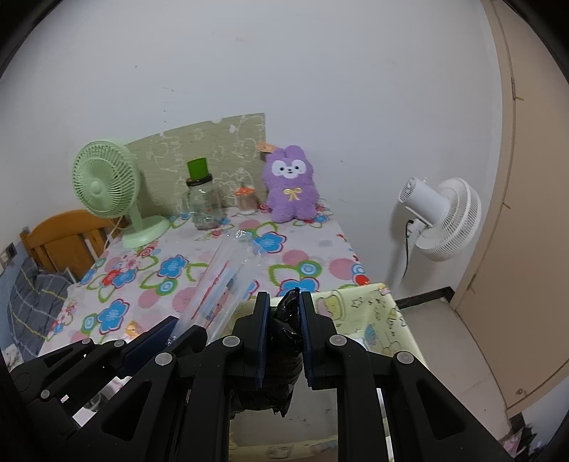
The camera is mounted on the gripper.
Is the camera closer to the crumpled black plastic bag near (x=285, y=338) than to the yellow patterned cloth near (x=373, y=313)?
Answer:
Yes.
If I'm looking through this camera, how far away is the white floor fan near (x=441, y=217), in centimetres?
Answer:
Looks like 53.6 centimetres.
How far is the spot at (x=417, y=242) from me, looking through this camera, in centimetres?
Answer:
62.6 centimetres, roughly.
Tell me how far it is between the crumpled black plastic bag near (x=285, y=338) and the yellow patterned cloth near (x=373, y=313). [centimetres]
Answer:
About 15.2 centimetres, straight-line.
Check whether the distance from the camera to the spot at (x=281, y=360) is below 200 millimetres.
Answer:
Yes.
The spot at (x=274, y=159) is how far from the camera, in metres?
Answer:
Its depth is about 0.571 metres.
